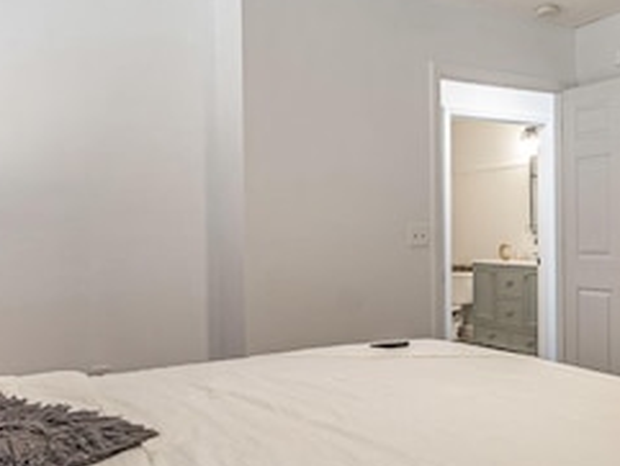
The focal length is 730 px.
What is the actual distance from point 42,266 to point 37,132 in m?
0.62

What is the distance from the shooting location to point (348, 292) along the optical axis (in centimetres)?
374

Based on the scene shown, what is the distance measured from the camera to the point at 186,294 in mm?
3930

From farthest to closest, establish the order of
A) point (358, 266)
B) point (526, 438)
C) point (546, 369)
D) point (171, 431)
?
point (358, 266) > point (546, 369) > point (171, 431) > point (526, 438)

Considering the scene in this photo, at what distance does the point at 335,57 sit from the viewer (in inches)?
147

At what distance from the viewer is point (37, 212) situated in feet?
12.2

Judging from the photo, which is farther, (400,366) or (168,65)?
(168,65)

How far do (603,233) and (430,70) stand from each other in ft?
4.52

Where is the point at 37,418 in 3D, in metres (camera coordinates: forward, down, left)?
(1.64, 0.37, 0.52)

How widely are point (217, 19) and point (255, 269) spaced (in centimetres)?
134

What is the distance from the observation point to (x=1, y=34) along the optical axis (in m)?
3.66

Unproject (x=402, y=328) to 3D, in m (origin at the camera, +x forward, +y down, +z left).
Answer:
(3.84, 0.50, -0.51)

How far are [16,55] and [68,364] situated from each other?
1.43 meters

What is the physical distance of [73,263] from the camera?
375 centimetres

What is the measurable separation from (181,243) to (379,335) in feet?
3.63

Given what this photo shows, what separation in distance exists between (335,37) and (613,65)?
1.67 m

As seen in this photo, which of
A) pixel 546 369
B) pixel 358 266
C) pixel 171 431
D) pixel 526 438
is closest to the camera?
pixel 526 438

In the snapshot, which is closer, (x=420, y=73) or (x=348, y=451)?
(x=348, y=451)

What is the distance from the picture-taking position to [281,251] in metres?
3.62

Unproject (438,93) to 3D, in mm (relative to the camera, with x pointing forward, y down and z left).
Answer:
(3937, -767, -725)

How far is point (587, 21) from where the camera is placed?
13.7 ft

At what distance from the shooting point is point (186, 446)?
1573mm
